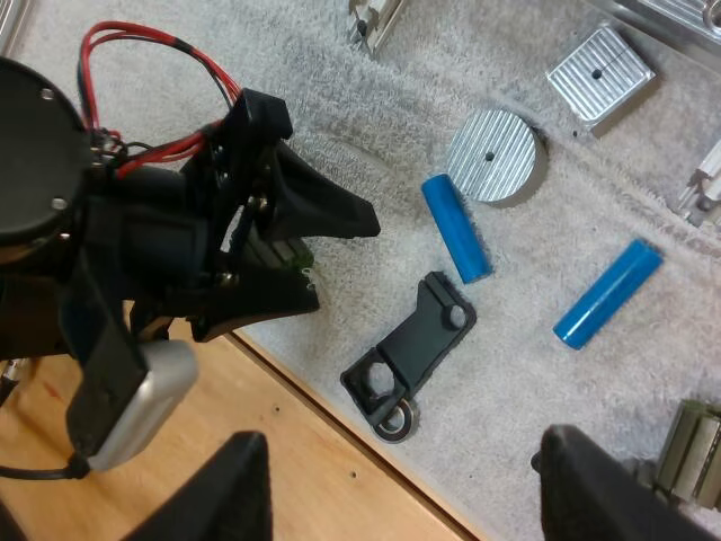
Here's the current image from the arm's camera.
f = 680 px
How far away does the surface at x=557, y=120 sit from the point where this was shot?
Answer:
It's 0.382 m away.
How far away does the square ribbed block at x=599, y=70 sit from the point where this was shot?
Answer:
It's 0.345 m away.
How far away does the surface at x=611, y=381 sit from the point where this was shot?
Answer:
It's 0.369 m away.
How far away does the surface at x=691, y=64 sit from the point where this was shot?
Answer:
It's 0.351 m away.
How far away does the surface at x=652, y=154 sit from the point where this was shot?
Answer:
It's 0.360 m away.
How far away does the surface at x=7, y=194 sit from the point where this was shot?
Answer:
It's 0.210 m away.
